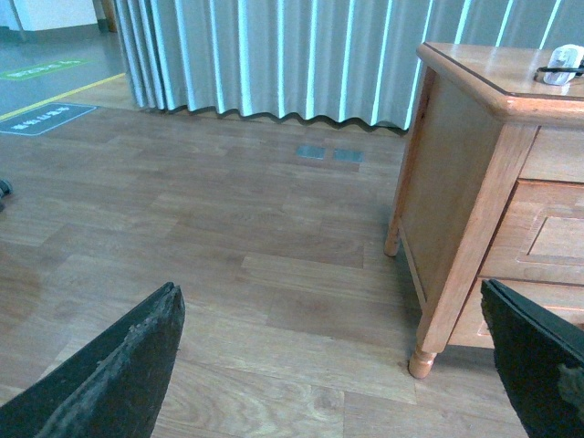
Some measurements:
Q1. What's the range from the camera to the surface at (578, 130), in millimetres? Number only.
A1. 387

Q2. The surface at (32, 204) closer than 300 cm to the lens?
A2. yes

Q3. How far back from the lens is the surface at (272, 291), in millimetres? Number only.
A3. 871

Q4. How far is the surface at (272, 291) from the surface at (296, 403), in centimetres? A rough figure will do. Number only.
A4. 29

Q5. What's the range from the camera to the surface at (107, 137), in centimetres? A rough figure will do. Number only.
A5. 171

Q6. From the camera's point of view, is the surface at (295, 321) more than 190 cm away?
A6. no

